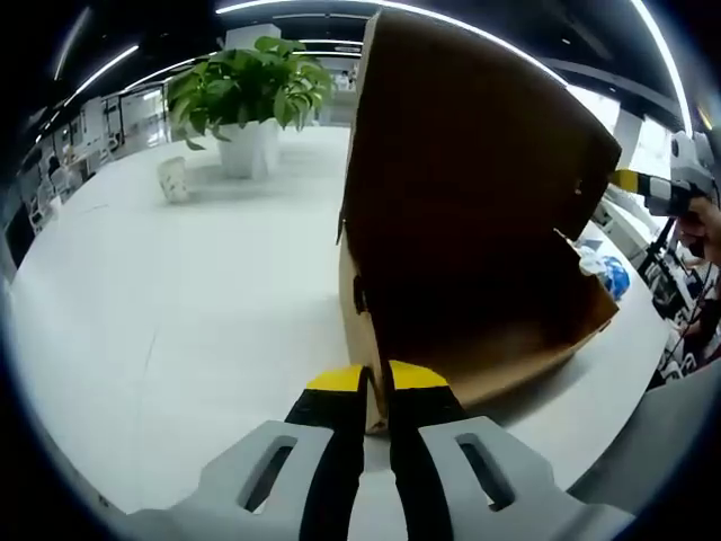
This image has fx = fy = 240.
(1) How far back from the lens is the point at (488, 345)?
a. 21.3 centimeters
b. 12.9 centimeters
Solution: a
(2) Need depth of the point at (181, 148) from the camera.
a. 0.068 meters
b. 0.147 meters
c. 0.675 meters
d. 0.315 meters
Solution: c
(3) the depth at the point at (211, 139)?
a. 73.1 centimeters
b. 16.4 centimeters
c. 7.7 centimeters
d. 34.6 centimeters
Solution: a
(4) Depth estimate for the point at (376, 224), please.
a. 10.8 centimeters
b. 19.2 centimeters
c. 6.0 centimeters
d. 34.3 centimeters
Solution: b
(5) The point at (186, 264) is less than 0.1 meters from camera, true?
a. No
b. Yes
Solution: a
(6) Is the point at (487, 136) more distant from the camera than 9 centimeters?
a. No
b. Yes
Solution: b
